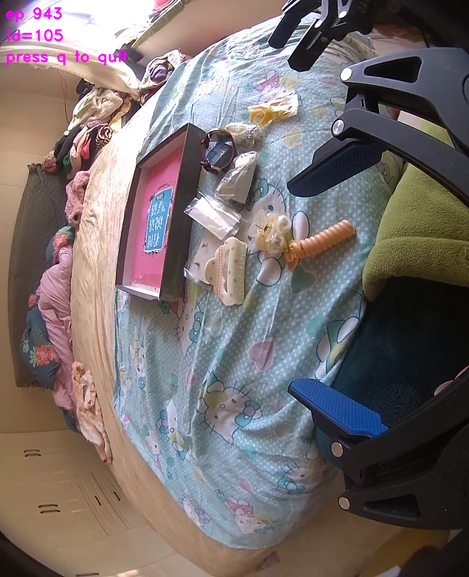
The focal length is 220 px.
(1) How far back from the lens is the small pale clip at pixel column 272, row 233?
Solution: Relative to the camera, the small pale clip at pixel column 272, row 233 sits at a depth of 211 mm.
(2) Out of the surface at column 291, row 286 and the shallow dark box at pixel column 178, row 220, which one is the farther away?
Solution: As for the surface at column 291, row 286 and the shallow dark box at pixel column 178, row 220, the farther away is the shallow dark box at pixel column 178, row 220.
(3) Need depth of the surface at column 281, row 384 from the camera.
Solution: In camera coordinates, the surface at column 281, row 384 has a depth of 221 mm.
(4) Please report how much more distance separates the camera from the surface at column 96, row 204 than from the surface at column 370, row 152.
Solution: From the viewpoint, the surface at column 96, row 204 is farther than the surface at column 370, row 152 by approximately 810 mm.
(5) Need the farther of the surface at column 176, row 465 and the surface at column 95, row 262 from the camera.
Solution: Between the surface at column 176, row 465 and the surface at column 95, row 262, the one lying at greater depth is the surface at column 95, row 262.
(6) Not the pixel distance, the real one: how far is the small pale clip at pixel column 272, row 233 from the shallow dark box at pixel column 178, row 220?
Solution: Measured in 3D, the distance from the small pale clip at pixel column 272, row 233 to the shallow dark box at pixel column 178, row 220 is 155 mm.
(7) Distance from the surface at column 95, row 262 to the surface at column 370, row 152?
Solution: The actual distance between the surface at column 370, row 152 and the surface at column 95, row 262 is close to 889 mm.
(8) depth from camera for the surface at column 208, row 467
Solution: The distance from the camera to the surface at column 208, row 467 is 264 mm.
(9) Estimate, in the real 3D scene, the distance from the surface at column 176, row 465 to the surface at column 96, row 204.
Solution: Going straight from the surface at column 176, row 465 to the surface at column 96, row 204 covers 1064 mm.
